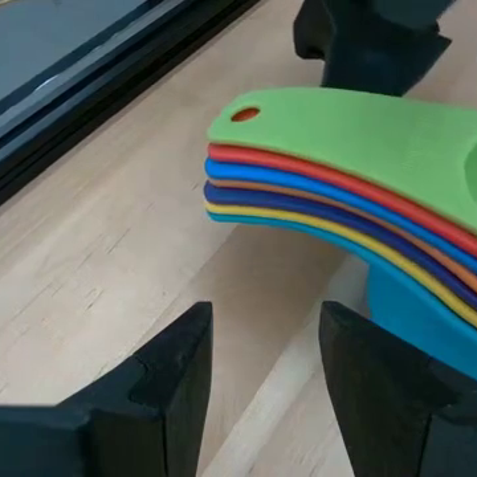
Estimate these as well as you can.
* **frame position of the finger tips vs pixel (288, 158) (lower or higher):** lower
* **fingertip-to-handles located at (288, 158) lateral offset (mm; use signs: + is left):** -9
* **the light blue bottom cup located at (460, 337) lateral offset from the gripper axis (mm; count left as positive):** -50
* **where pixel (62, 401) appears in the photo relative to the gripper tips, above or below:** below
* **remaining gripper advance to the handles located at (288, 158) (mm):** 34
